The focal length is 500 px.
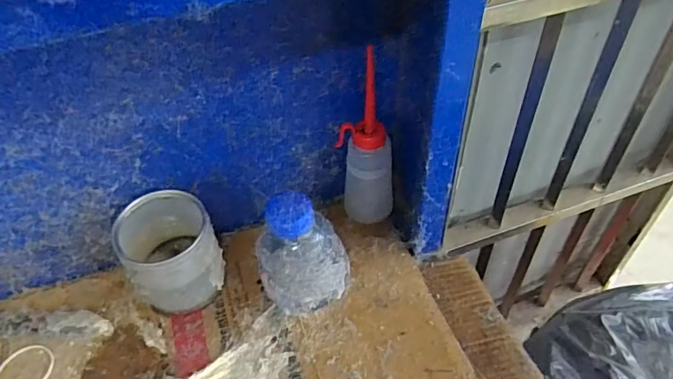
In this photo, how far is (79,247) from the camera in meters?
0.480

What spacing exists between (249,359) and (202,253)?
10.2 centimetres

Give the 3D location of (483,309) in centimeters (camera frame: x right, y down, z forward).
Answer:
(13.9, 11.3, 47.2)

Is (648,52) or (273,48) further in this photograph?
(648,52)

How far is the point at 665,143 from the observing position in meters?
0.804

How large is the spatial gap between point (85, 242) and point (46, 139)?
12.6 cm

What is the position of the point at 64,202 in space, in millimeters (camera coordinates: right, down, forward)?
(-239, 11, 441)

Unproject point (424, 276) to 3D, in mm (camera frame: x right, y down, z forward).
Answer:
(88, 87, 501)

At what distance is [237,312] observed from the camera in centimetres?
47.5

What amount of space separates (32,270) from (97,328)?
9.0 cm

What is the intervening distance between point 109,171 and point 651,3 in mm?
685

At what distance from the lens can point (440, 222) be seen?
0.490m

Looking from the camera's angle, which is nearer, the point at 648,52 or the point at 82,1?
the point at 82,1

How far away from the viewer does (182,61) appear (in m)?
0.392

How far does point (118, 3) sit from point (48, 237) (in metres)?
0.302

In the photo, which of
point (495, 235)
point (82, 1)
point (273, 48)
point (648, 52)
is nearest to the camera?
point (82, 1)

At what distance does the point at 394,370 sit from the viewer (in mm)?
430

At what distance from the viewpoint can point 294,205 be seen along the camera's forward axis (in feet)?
1.375

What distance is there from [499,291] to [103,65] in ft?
2.932

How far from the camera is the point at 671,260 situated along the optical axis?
1.354 meters

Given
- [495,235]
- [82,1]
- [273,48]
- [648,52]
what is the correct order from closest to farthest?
1. [82,1]
2. [273,48]
3. [648,52]
4. [495,235]

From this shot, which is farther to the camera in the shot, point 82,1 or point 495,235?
point 495,235

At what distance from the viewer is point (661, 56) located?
655 mm
